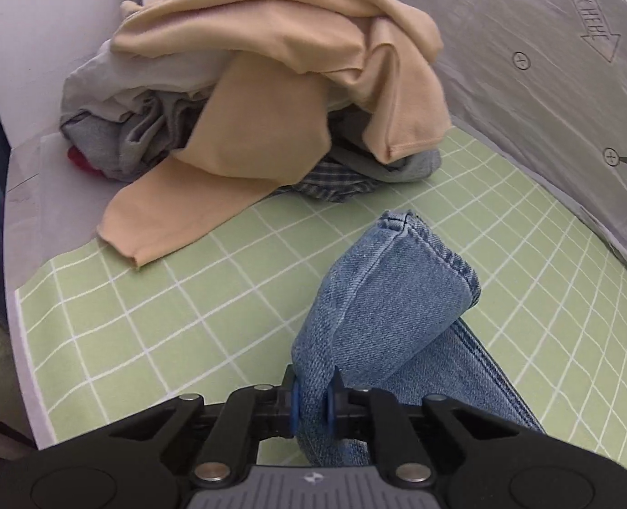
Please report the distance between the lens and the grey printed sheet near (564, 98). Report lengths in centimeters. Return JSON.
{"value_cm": 36.6}

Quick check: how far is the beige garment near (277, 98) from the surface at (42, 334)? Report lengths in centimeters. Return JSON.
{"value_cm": 26.6}

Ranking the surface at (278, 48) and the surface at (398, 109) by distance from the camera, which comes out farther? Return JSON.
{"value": "surface at (398, 109)"}

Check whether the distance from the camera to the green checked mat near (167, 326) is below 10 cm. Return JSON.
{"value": false}

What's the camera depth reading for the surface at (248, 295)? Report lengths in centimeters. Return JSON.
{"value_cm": 25.8}

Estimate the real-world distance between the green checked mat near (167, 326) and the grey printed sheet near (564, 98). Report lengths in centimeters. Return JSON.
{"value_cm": 57.9}

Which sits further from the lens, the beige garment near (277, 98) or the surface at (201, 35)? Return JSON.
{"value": "beige garment near (277, 98)"}

